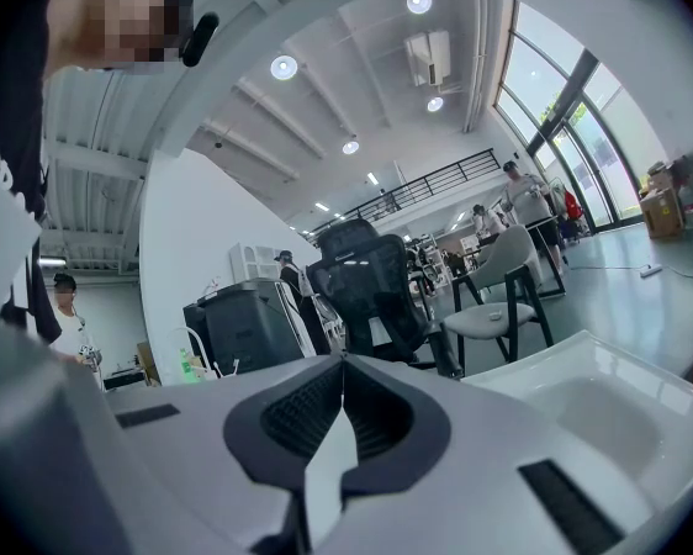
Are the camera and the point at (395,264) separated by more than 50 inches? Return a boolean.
False
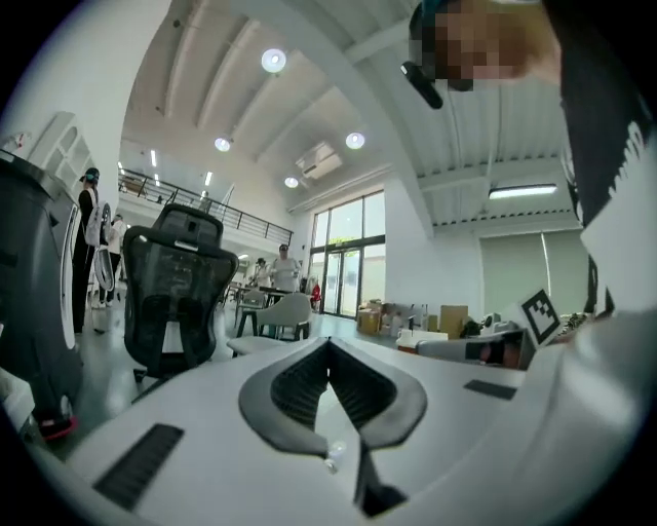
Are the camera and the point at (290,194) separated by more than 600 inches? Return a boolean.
False
